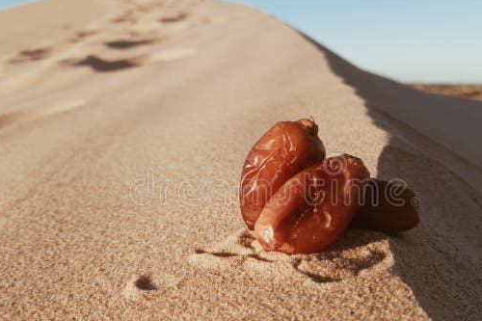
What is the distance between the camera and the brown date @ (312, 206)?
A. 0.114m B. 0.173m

B

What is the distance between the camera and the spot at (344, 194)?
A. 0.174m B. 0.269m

A

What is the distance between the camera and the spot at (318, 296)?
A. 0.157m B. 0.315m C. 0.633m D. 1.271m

A

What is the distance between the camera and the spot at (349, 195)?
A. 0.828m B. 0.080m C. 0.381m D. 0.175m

D

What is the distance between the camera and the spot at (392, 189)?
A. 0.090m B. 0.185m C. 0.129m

B

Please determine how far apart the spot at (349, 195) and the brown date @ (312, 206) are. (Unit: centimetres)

1.2cm

